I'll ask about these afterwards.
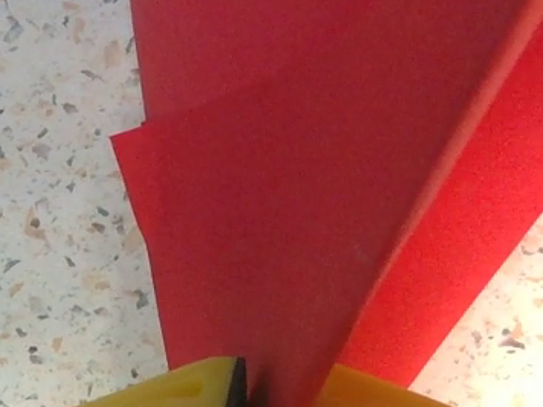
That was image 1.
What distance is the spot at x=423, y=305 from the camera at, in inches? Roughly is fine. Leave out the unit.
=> 4
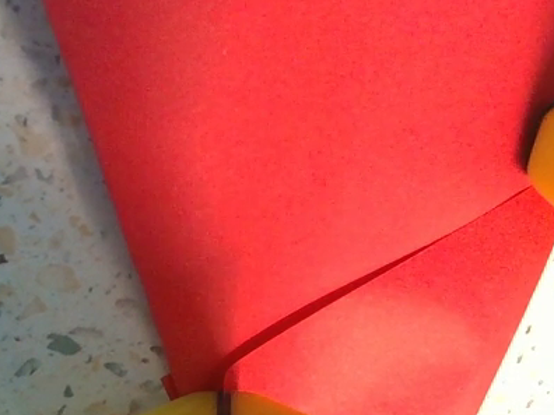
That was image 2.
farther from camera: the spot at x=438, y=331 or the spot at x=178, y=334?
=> spot at x=438, y=331
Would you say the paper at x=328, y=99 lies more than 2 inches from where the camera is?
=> Yep
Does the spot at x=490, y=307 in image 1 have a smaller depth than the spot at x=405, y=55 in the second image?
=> Nope
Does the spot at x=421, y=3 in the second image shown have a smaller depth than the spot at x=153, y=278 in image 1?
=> Yep
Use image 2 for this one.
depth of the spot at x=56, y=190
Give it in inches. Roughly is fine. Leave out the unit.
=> 3
